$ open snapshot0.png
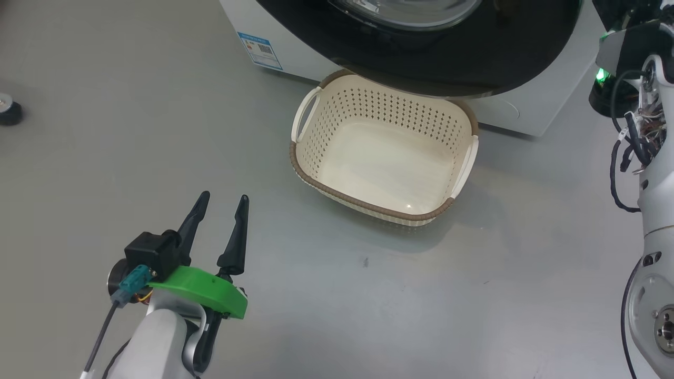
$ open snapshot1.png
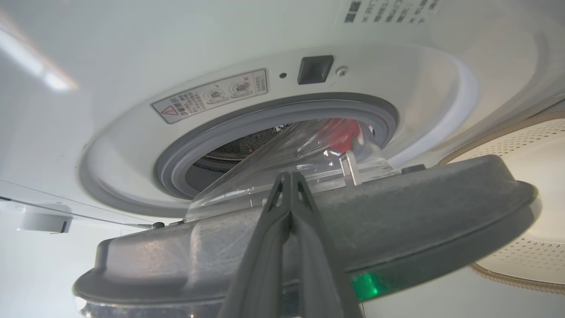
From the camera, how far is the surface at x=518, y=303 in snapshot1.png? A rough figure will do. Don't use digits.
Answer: Thirty-eight centimetres.
